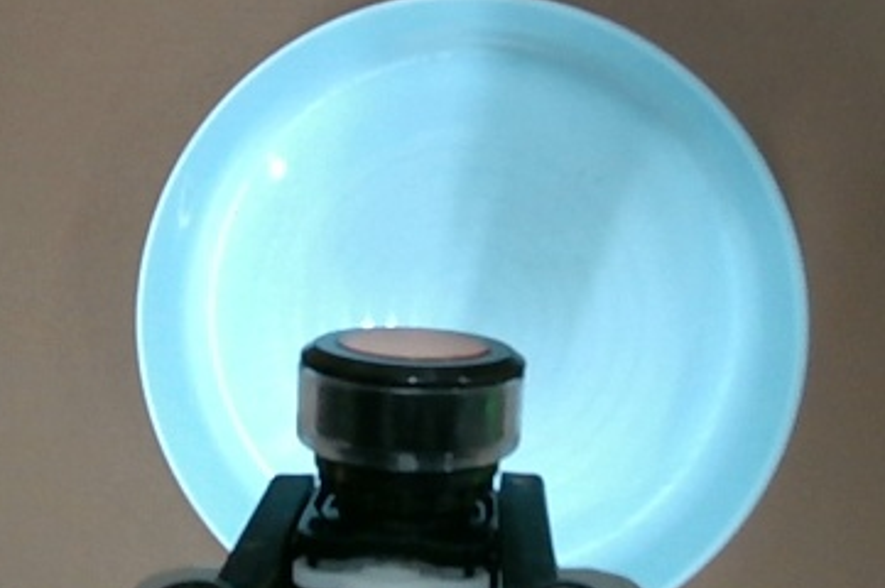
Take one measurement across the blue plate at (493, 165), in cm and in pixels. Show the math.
True size ≈ 18.6 cm
Edges: (147, 242), (806, 325)
Size in the image = √((806 − 147)² + (325 − 242)²) = 664 px
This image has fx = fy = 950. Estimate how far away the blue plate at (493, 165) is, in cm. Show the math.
Depth = focal length × true size ÷ size in the image = 950 × 18.6 ÷ 664 = 26.6 cm
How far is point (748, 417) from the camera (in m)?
0.27
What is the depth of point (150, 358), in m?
0.27
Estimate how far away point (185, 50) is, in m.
0.28
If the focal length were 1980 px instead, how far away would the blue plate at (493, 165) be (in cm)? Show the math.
Depth = focal length × true size ÷ size in the image = 1980 × 18.6 ÷ 664 = 55.5 cm
